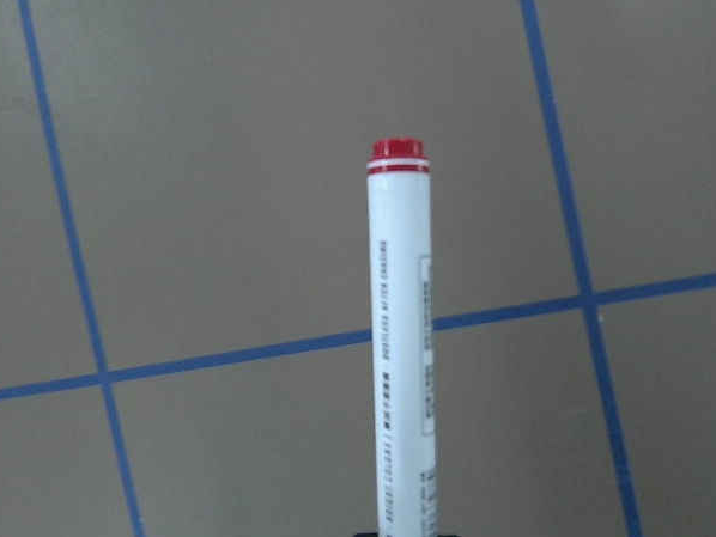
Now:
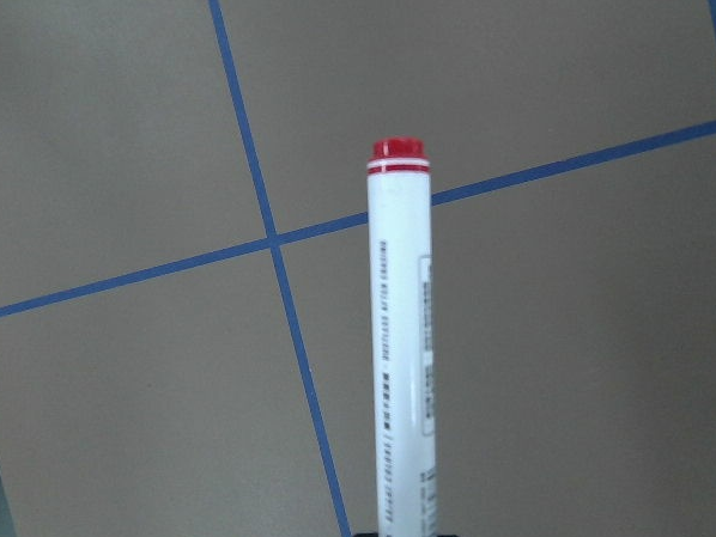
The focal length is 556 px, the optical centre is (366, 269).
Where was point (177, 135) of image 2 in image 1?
[5, 253]
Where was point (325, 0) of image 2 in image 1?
[167, 125]
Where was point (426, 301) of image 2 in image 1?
moved
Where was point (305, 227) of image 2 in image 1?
[138, 366]
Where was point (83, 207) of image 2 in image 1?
out of view
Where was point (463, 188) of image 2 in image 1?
[305, 341]
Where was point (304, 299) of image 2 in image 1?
[135, 443]
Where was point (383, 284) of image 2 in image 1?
moved
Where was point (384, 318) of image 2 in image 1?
moved
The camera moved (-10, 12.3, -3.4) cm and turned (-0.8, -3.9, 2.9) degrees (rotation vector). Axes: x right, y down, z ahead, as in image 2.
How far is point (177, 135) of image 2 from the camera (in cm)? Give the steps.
In image 1: (5, 253)
Lens distortion: small
With the camera's turn undone = (5, 253) rotated by (0.8, 3.9, -2.9) degrees = (56, 263)
Parallax in y = 263 − 135 = 128 px
Pixels from centre = 263 − 269 = -6 px
Depth = (focal length × move down − pixels from centre × move ahead) / parallax = (556 × 12.3 − (-6) × (-3.4)) / 128 = (6838.8 − 20.4) / 128 = 6818.4 / 128 = 53.3 cm
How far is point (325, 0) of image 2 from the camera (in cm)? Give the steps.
In image 1: (167, 125)
Lens distortion: small
With the camera's turn undone = (167, 125) rotated by (0.8, 3.9, -2.9) degrees = (201, 129)
Parallax in y = 129 − 0 = 129 px
Pixels from centre = 129 − 269 = -140 px
Depth = (focal length × move down − pixels from centre × move ahead) / parallax = (556 × 12.3 − (-140) × (-3.4)) / 129 = (6838.8 − 476) / 129 = 6362.8 / 129 = 49.3 cm
